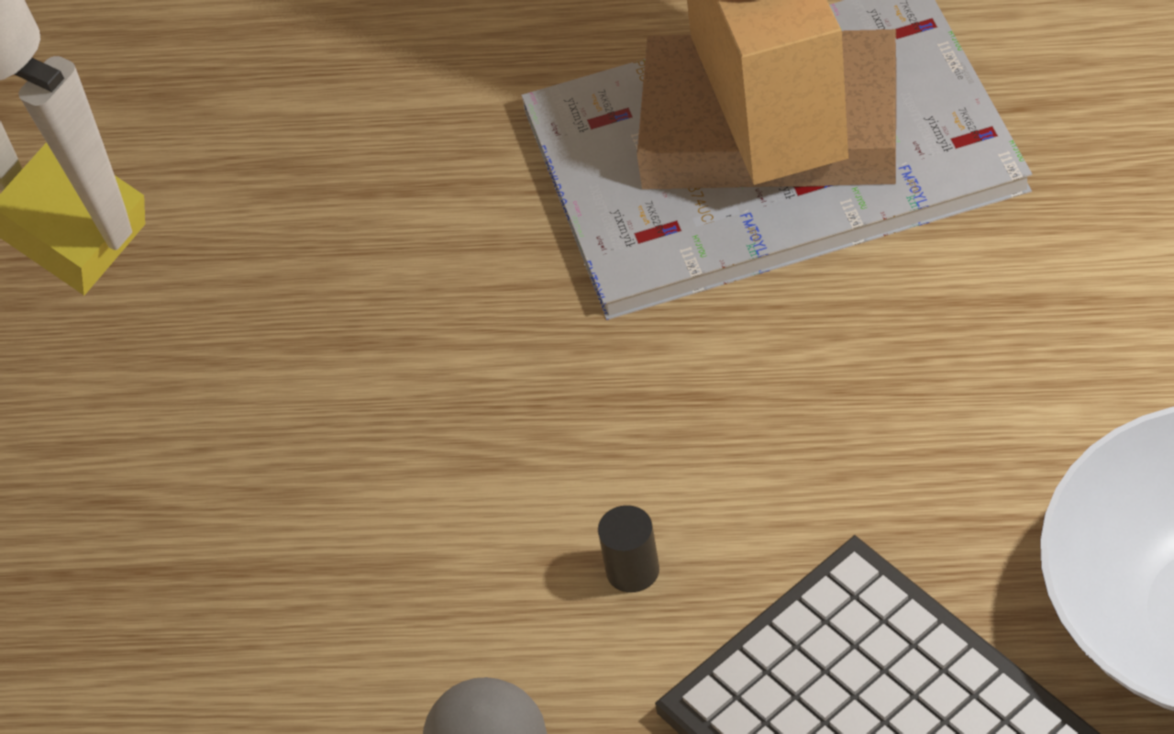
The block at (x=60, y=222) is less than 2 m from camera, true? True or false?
True
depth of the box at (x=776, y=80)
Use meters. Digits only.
1.28
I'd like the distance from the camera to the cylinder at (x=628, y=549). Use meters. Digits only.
1.22
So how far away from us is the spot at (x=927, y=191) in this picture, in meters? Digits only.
1.36
